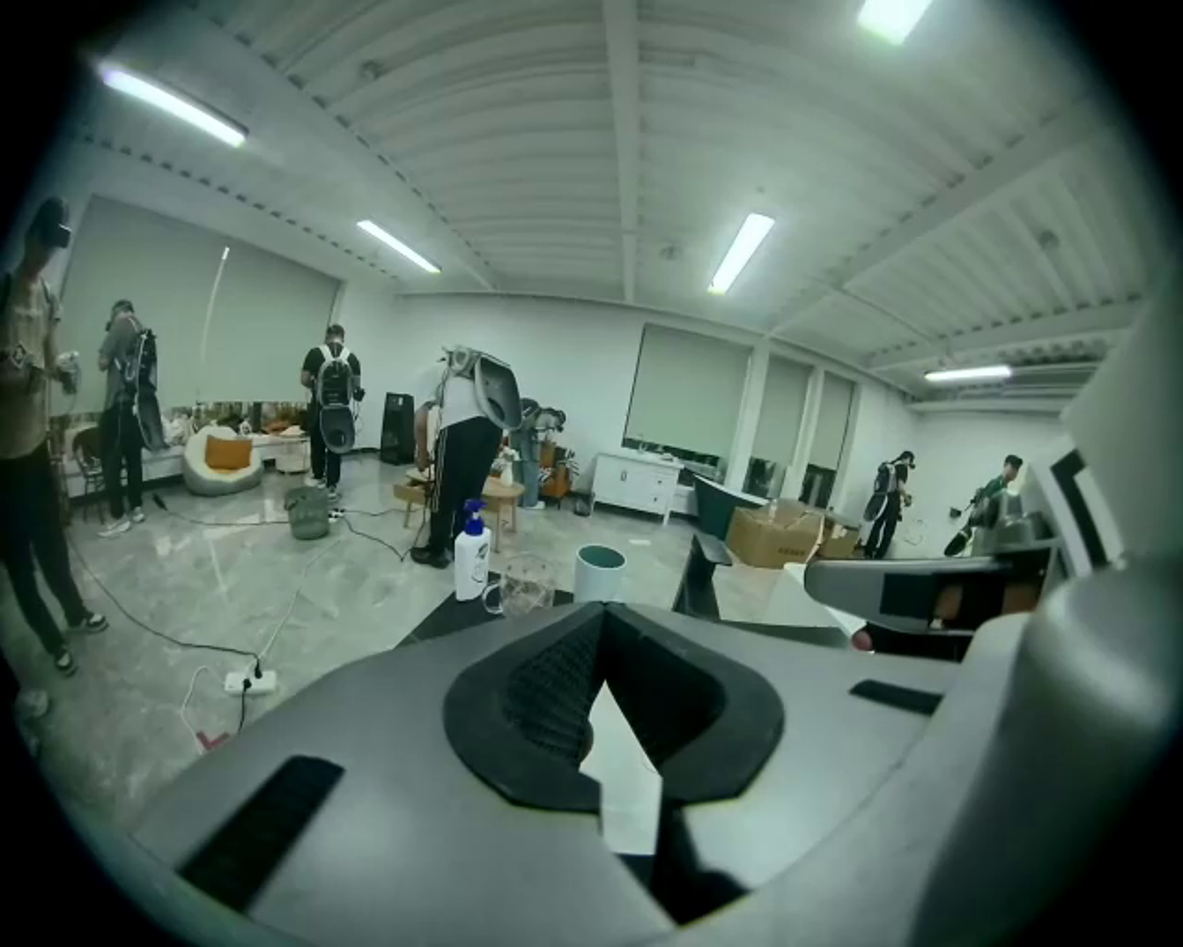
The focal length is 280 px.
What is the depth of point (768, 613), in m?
1.30
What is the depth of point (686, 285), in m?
2.88
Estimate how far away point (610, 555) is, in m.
0.46
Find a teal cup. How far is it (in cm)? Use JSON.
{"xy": [597, 574], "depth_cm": 39.1}
